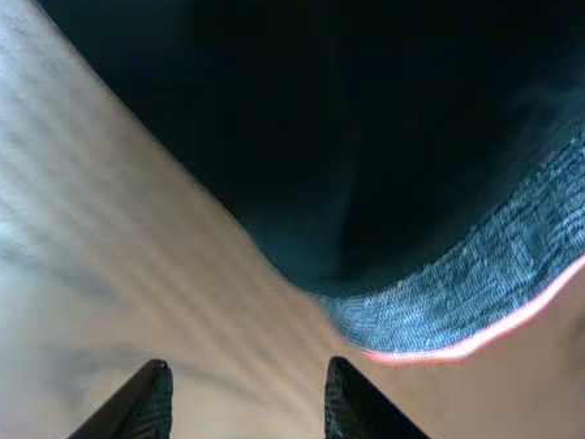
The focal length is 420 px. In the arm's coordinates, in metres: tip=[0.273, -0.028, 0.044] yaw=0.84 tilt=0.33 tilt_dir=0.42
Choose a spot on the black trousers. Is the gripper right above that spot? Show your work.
Black trousers: at (340, 125)
Spot straight below the gripper: (187, 242)
Offset right in the picture ≈ 0.047 m
Offset up in the picture ≈ 0.038 m
Picture right, in the arm's axes = (cos(yaw), sin(yaw)) = (cos(0.84), sin(0.84)) = (0.667, 0.745)
Picture up, in the arm's axes = (-sin(yaw), cos(yaw)) = (-0.745, 0.667)
Move = offset right × picture right + offset up × picture up = 0.047 × (0.667, 0.745) + 0.038 × (-0.745, 0.667) = (0.003, 0.060) m
New position = tip + move = (0.273, -0.028) + (0.003, 0.060) = (0.276, 0.032) m
Distance to move = √(0.003² + 0.060²) = 0.060 m
Lined up (within 0.02 m)? 0.060 ≥ 0.02, so no
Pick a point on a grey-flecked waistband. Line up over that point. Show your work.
Grey-flecked waistband: at (523, 257)
Spot straight below the gripper: (187, 242)
Offset right in the picture ≈ 0.088 m
Offset up in the picture ≈ 0.009 m (measured parallel to the ground, though from here the point appears below the landing spot)
Picture right, in the arm's axes = (cos(yaw), sin(yaw)) = (cos(0.84), sin(0.84)) = (0.667, 0.745)
Picture up, in the arm's axes = (-sin(yaw), cos(yaw)) = (-0.745, 0.667)
Move = offset right × picture right + offset up × picture up = 0.088 × (0.667, 0.745) + 0.009 × (-0.745, 0.667) = (0.052, 0.072) m
New position = tip + move = (0.273, -0.028) + (0.052, 0.072) = (0.325, 0.044) m
Distance to move = √(0.052² + 0.072²) = 0.089 m
Lined up already (within 0.02 m)? 0.089 ≥ 0.02, so no
